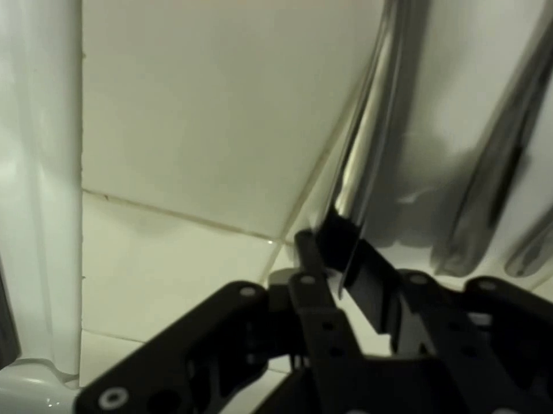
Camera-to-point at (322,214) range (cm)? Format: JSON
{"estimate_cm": 16.2}
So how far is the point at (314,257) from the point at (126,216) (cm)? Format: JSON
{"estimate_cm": 8.1}
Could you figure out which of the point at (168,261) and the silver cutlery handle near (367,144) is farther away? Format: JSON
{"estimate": "point at (168,261)"}
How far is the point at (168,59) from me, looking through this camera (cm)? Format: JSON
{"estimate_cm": 12.4}
